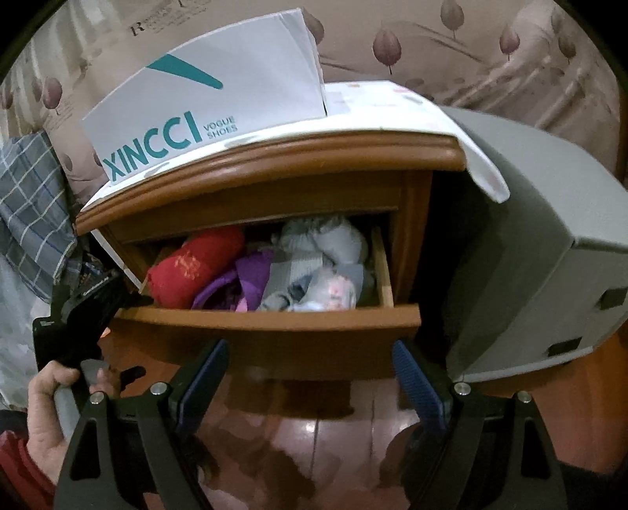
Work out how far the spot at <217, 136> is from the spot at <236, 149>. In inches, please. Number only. 2.4
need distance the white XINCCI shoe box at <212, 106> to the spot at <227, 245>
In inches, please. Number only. 6.1
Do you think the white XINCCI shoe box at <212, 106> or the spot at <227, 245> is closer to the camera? white XINCCI shoe box at <212, 106>
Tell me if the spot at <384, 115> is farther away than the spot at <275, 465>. no
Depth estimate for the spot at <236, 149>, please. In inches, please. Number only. 6.5
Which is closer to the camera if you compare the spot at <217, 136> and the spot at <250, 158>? spot at <250, 158>
